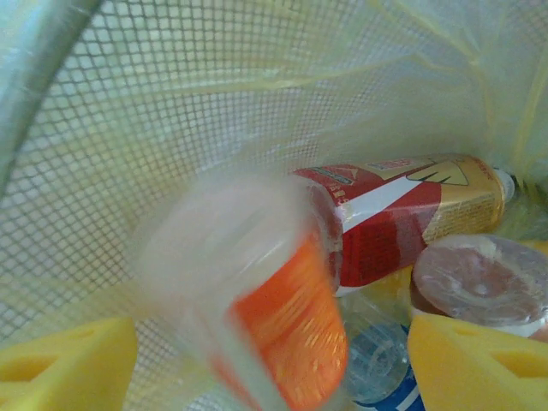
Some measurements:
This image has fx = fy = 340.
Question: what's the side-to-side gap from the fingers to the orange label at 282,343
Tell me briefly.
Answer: About 5 millimeters to the right, I think.

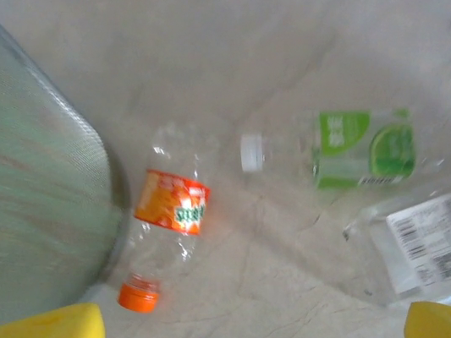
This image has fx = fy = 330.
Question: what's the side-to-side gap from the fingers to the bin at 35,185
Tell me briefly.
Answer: About 114 millimeters to the left, I think.

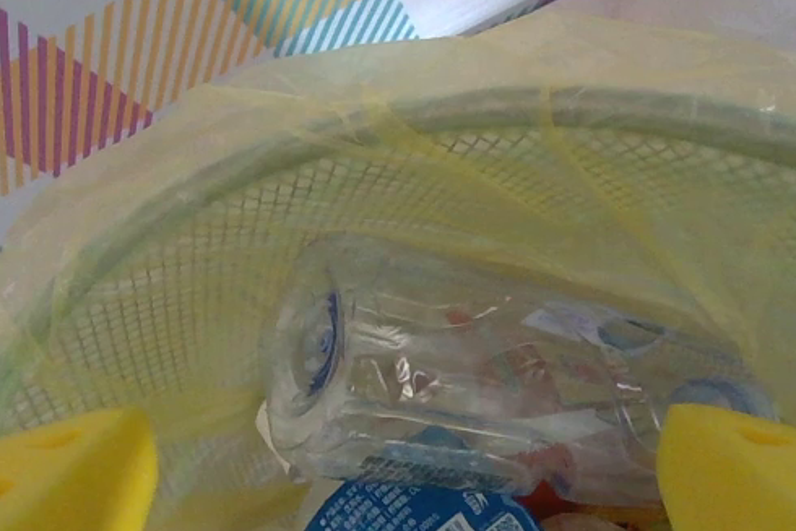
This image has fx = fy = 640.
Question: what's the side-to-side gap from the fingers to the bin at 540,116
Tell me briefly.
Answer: About 25 millimeters to the right, I think.

